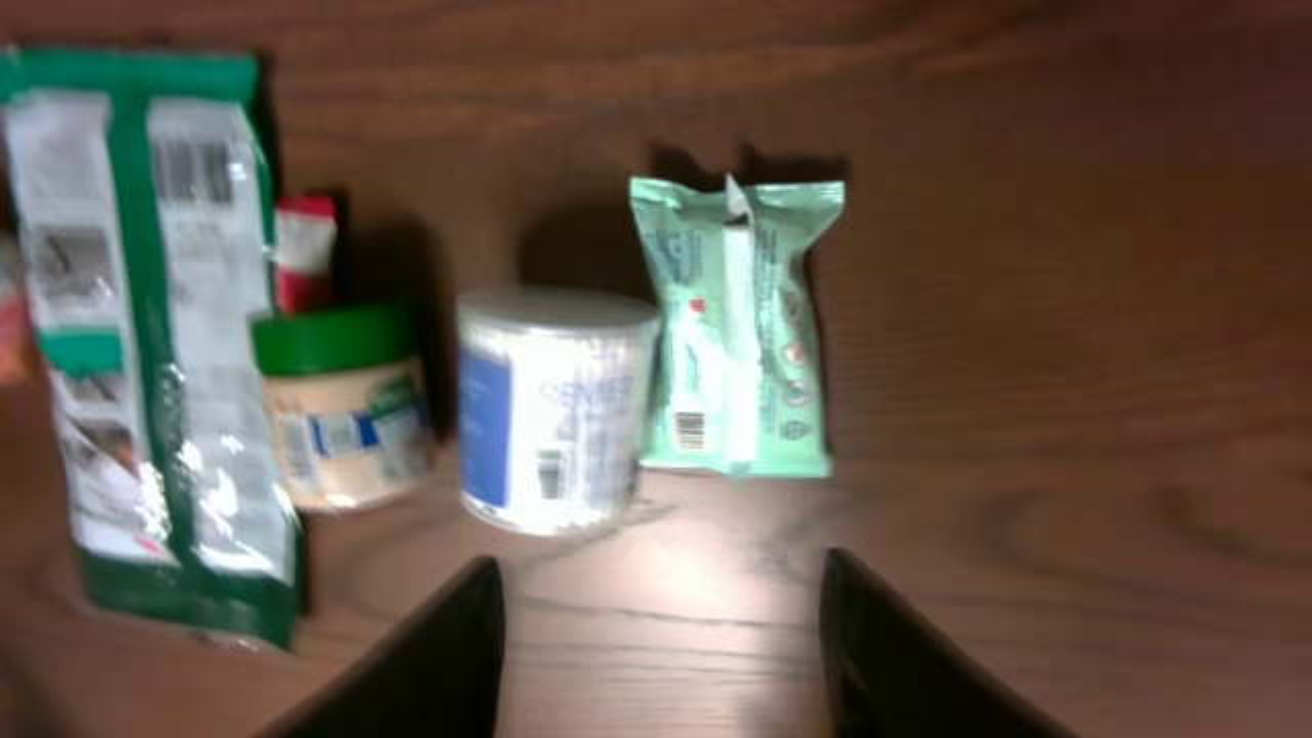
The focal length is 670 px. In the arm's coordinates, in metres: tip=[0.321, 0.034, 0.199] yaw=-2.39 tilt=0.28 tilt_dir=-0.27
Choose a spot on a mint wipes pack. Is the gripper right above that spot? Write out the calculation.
Mint wipes pack: at (734, 423)
Where the gripper would land: (719, 370)
Offset right in the image ≈ 0.007 m
Offset up in the image ≈ -0.025 m
Image right, in the arm's axes = (cos(yaw), sin(yaw)) = (cos(-2.39), sin(-2.39)) = (-0.731, -0.683)
Image up, in the arm's axes = (-sin(yaw), cos(yaw)) = (0.683, -0.731)
Move = offset right × image right + offset up × image up = 0.007 × (-0.731, -0.683) + (-0.025) × (0.683, -0.731) = (-0.022, 0.013) m
New position = tip + move = (0.321, 0.034) + (-0.022, 0.013) = (0.299, 0.047) m
Length of the move = √((-0.022)² + 0.013²) = 0.026 m
Lined up (within 0.02 m)? 0.026 ≥ 0.02, so no
